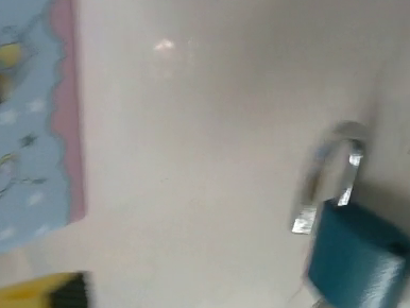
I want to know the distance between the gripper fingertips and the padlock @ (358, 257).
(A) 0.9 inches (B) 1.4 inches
A
